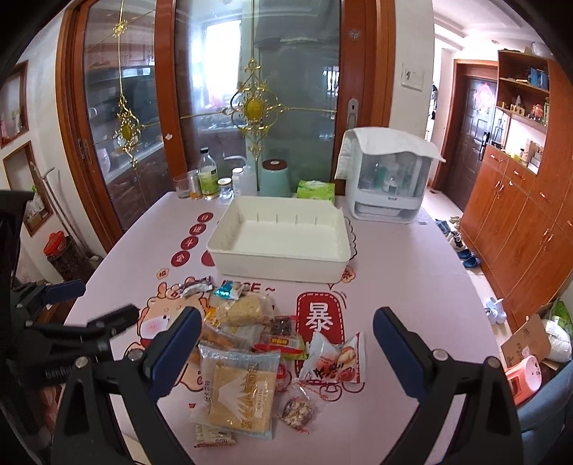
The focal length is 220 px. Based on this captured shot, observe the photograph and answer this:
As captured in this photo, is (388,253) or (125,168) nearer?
(388,253)

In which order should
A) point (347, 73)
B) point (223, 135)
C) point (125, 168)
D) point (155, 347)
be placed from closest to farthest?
point (155, 347)
point (347, 73)
point (223, 135)
point (125, 168)

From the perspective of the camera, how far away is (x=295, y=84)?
59.1 centimetres

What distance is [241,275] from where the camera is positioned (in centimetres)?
49.3

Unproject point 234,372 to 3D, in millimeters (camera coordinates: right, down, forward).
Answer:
(-78, 185, 277)

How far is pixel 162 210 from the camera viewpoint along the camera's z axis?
0.740 m

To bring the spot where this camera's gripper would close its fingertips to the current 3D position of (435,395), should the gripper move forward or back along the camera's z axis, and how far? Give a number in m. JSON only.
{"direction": "back", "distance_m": 0.083}

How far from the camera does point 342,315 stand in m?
0.423

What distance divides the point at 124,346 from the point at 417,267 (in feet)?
2.437

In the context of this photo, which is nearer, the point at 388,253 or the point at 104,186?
the point at 388,253

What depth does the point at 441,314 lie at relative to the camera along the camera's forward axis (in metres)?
0.403

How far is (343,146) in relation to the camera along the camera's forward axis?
2.138 feet

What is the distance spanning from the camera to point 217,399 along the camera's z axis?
244mm

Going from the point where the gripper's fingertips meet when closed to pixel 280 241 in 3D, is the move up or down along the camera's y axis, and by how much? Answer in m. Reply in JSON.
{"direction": "up", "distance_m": 0.049}

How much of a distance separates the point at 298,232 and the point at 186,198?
0.498m

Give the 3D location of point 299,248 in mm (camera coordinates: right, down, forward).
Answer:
(32, 6, 577)

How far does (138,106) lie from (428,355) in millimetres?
1130

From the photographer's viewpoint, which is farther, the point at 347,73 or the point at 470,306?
the point at 347,73

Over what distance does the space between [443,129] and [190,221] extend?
10.722ft

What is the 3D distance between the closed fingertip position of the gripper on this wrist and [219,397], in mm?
234

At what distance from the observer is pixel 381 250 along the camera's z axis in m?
0.573

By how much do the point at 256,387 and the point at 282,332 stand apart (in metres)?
0.118

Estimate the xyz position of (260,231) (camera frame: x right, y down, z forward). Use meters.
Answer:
(-0.076, -0.044, 0.631)

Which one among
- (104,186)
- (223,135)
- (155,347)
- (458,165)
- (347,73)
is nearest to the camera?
(155,347)

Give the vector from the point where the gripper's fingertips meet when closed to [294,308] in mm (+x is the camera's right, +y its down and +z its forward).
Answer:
(14, 91, 308)

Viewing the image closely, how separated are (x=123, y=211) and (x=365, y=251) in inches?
54.97

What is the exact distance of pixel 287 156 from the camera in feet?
2.532
